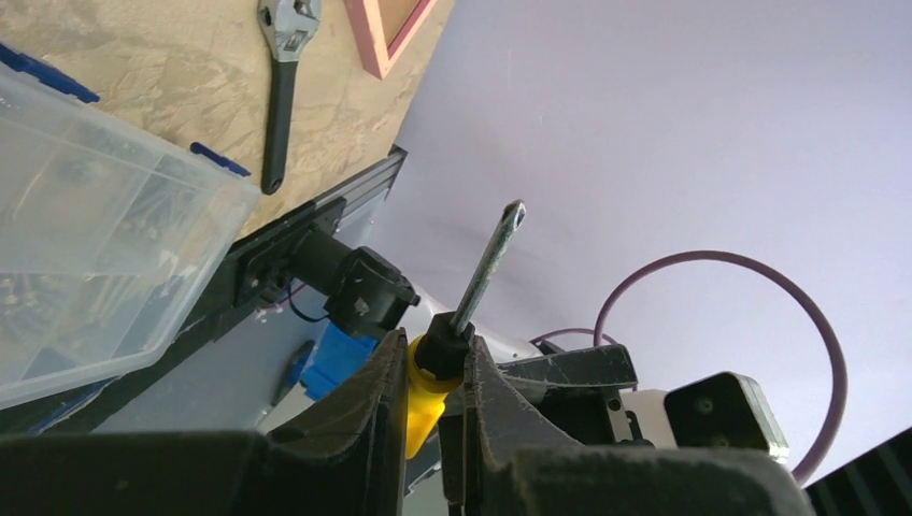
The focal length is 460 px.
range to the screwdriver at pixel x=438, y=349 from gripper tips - 2.3 cm
